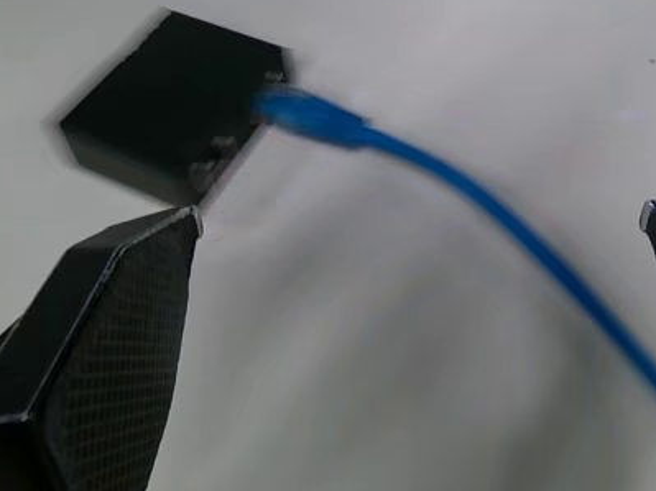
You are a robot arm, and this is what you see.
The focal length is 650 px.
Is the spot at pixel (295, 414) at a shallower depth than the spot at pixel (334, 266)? yes
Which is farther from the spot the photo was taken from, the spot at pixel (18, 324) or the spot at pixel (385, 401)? the spot at pixel (385, 401)
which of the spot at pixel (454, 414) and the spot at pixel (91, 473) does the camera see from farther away the spot at pixel (454, 414)
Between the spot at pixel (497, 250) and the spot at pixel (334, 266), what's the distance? about 41 mm
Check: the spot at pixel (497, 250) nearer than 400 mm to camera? yes
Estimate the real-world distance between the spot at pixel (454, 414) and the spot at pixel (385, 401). about 15 mm
